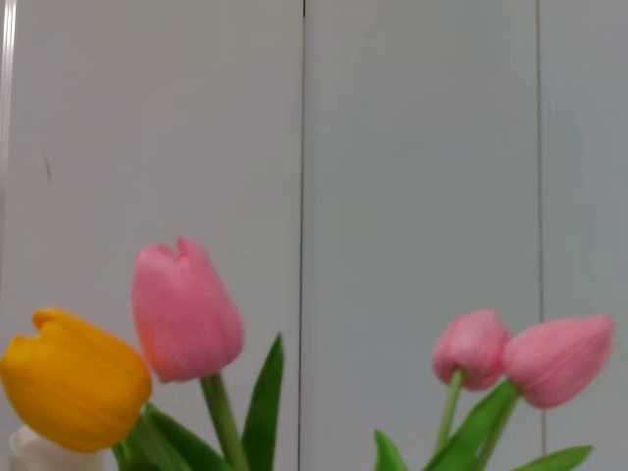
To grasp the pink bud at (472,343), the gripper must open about 0.030 meters.
